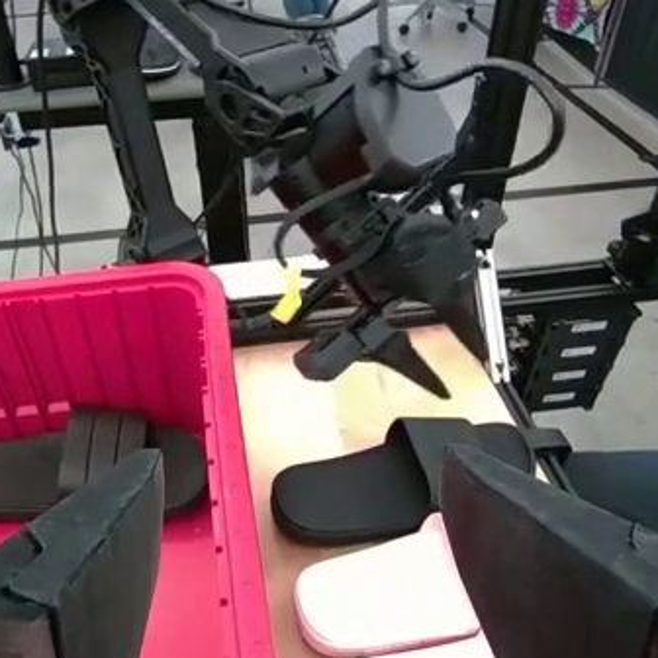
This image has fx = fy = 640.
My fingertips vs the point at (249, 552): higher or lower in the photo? The fingertips are higher in the photo.
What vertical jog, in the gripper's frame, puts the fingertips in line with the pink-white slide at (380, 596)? Estimate: 29.4 centimetres down.
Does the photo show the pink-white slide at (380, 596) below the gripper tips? Yes.
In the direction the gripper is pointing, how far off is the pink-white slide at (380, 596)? 31.0 centimetres more.
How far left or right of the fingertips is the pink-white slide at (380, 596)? From here, 9.7 centimetres to the right.
